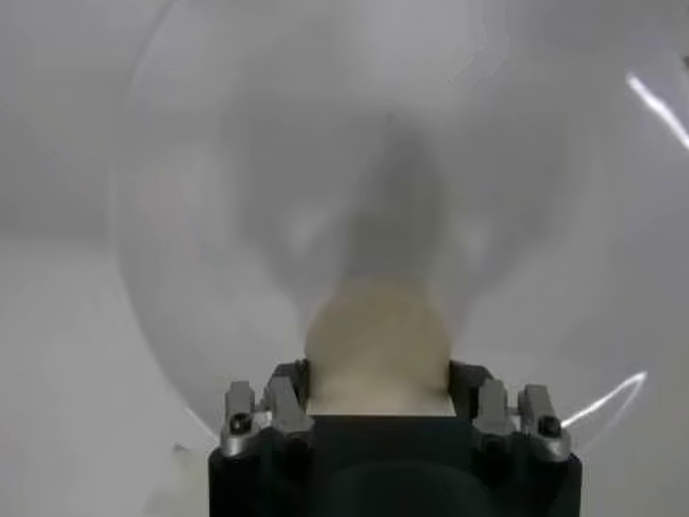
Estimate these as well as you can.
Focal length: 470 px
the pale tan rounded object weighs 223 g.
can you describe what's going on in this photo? a black gripper with silver metal parts reaches in from the bottom, with a rounded, pale tan object between its jaws. behind it is a large, clear-looking round thing with shiny highlights on its edge. everything else is a plain greyish-white surface with soft shadows.
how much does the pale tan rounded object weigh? 223 g
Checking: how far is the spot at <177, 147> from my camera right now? 0.234 m
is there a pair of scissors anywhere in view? no, there aren't any scissors in view.
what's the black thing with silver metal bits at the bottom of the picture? it's the robot's gripper.
